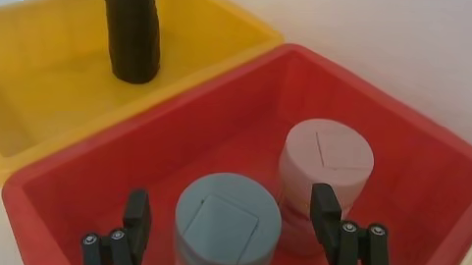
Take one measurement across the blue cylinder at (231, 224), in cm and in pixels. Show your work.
Real size: about 4.9 cm
Opposite edges: (176, 227), (280, 222)
Apparent size = sqrt((280 - 176)^2 + (227 - 222)^2) = 104 px
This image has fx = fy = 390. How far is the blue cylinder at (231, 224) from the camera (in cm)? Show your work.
Depth = focal length * real size / apparent size = 390 * 4.9 / 104 = 18.4 cm
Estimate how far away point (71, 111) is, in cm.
33.7
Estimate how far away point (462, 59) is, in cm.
30.3
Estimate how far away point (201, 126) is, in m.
0.29
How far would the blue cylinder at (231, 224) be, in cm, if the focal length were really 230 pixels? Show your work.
Depth = focal length * real size / apparent size = 230 * 4.9 / 104 = 10.8 cm
